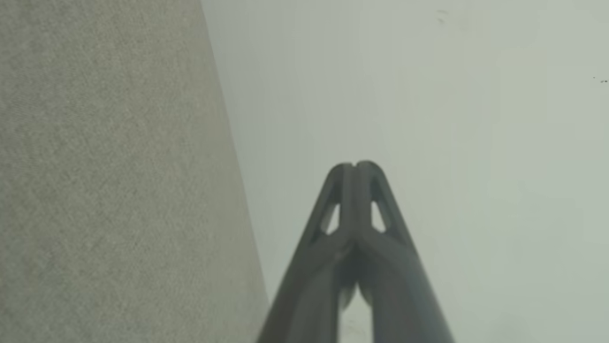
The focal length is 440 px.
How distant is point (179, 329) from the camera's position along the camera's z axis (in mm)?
311

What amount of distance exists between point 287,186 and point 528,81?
406 mm

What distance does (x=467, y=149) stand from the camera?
650 millimetres

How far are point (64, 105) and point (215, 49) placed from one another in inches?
16.39

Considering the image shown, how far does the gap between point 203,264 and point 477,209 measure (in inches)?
20.77

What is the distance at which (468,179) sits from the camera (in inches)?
26.92

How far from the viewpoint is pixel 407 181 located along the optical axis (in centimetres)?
69.8

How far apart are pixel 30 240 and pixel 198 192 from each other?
0.509ft

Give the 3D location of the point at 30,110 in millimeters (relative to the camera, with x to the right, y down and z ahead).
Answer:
(-106, -24, 185)

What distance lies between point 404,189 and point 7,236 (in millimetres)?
595

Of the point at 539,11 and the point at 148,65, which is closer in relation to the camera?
the point at 148,65

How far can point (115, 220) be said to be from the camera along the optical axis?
24.0 cm

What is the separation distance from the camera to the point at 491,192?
695 mm

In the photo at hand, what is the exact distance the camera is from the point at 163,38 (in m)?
0.286

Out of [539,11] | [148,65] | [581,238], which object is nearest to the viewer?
[148,65]

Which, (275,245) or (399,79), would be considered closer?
(399,79)

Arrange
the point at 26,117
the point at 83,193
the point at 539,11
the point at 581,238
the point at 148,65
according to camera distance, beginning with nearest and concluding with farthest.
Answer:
the point at 26,117
the point at 83,193
the point at 148,65
the point at 539,11
the point at 581,238

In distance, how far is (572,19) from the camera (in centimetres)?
51.1

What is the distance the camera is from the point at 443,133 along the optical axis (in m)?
0.636

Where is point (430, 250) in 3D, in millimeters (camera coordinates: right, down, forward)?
(230, 146, 782)

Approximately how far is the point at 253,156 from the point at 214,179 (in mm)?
330

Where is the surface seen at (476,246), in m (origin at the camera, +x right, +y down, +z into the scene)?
(0.315, 0.139, 0.772)

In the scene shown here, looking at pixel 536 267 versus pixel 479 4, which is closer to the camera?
pixel 479 4
